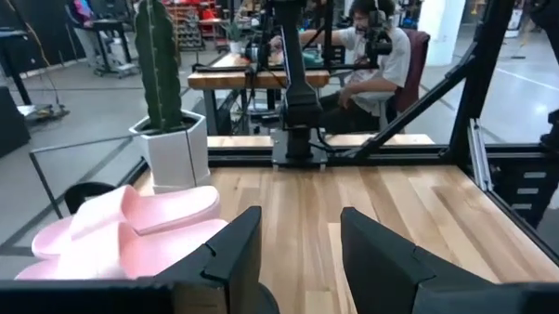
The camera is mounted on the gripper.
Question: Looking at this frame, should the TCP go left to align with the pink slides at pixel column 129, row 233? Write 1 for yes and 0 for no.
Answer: 1

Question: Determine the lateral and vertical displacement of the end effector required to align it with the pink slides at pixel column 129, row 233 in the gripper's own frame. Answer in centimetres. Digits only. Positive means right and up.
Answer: -20.0, -15.0

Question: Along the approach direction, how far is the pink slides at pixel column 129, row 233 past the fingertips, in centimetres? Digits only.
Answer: 23.3

